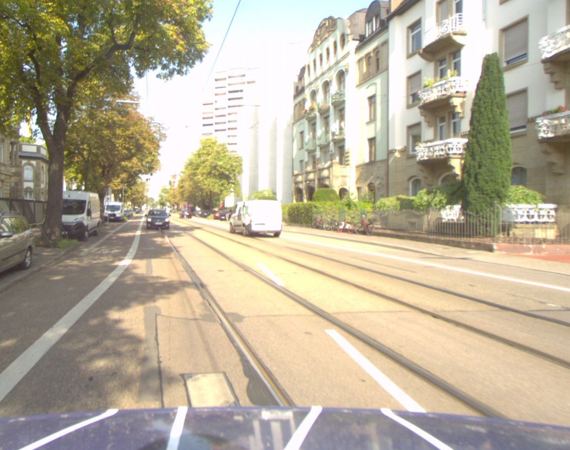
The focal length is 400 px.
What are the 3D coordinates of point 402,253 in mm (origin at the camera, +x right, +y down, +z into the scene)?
(4225, 1072, 17184)

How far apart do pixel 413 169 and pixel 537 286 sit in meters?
20.6

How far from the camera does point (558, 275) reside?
12.6 meters

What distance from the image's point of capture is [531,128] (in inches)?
878

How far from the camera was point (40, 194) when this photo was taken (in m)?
44.6

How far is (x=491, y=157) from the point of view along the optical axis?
56.3ft

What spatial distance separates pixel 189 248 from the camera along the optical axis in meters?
15.3

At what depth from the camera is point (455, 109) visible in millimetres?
26136

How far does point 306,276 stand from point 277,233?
10412 millimetres

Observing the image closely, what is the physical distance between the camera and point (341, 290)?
338 inches

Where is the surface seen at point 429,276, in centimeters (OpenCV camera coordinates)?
(336, 126, 1118)

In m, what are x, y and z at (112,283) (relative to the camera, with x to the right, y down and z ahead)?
(-3.82, 1.31, 8.15)

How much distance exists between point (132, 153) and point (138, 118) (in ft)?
22.3

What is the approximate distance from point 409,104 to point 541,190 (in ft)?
37.7

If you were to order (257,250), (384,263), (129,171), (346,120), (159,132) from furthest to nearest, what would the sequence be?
(129,171) → (346,120) → (159,132) → (257,250) → (384,263)

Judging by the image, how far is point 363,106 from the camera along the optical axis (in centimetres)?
3576

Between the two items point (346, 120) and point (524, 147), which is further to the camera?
point (346, 120)

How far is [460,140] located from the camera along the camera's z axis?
25028 mm

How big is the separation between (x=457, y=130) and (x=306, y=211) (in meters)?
11.0

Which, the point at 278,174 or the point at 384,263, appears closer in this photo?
the point at 384,263

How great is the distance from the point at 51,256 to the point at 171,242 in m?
6.26

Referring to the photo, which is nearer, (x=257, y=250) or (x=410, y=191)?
(x=257, y=250)

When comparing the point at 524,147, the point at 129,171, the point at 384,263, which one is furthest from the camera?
the point at 129,171
